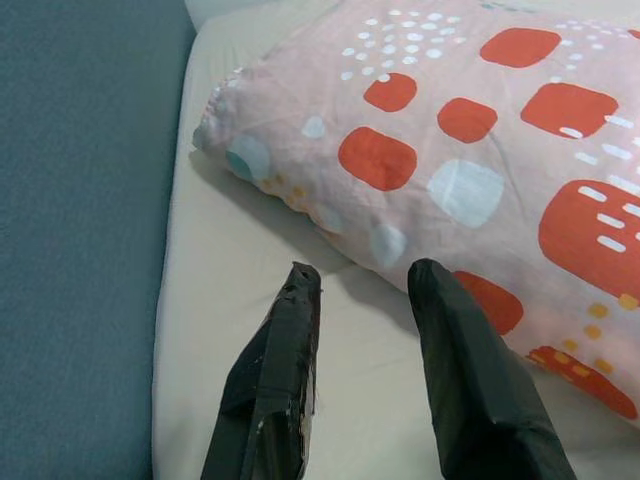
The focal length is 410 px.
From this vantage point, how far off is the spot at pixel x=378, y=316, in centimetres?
The depth is 39.4cm.
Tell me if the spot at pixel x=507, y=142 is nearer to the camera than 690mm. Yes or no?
Yes.
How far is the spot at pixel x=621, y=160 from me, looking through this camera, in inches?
Approximately 10.2in.
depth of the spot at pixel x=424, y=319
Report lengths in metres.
I'd estimate 0.092m.
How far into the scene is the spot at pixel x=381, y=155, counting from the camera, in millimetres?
338mm from the camera.
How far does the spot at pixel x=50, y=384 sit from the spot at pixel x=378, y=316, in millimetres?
Roughly 270mm in a straight line.
